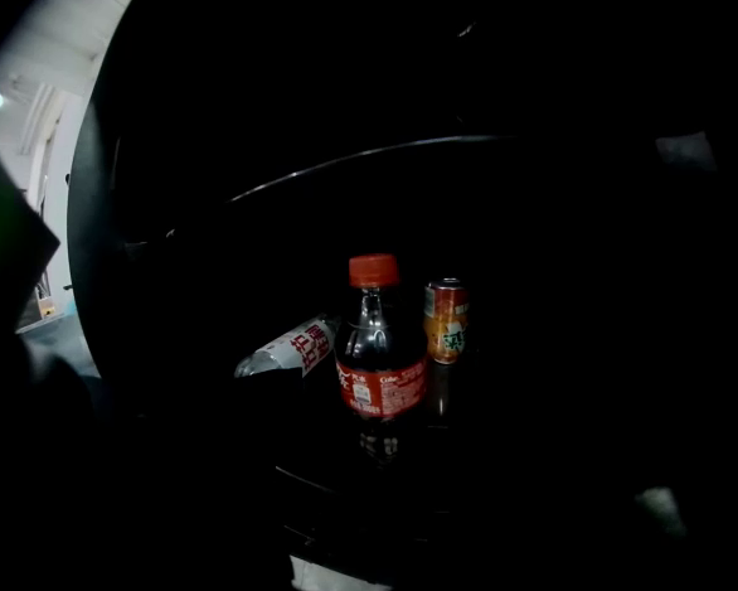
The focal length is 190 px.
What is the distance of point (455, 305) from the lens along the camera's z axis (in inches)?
9.01

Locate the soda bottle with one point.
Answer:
(382, 342)

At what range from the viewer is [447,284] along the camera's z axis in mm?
232

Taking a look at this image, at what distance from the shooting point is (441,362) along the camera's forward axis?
0.847 feet

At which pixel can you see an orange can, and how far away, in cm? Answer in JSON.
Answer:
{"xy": [446, 321], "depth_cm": 23.6}

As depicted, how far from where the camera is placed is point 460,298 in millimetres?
227

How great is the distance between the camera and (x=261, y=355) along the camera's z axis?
207 millimetres

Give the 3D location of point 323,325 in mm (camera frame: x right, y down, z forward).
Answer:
(-74, 49, 302)

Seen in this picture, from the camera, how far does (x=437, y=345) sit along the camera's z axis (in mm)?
252

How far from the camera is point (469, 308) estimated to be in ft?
0.769

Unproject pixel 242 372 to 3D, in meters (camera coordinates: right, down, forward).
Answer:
(-0.143, 0.089, 0.188)

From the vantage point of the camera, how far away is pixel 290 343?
0.783ft

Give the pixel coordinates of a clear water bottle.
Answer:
(289, 347)
